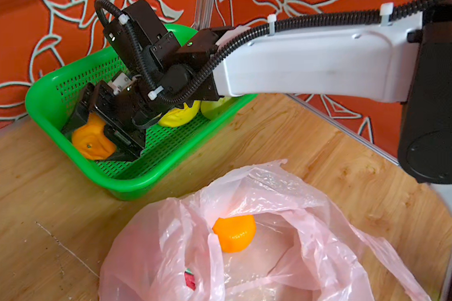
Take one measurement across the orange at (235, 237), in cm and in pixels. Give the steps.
Real size ≈ 4.9 cm
Edges: (233, 217), (237, 252)
Size in the image = √((237 - 233)² + (252 - 217)²) = 35 px
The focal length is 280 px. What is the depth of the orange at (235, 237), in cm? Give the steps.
Distance = focal length × real size / size in the image = 280 × 4.9 / 35 = 39.2 cm
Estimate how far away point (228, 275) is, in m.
0.41
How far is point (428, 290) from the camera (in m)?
0.43
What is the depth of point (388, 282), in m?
0.43
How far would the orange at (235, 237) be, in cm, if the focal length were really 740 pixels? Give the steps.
Distance = focal length × real size / size in the image = 740 × 4.9 / 35 = 103.6 cm
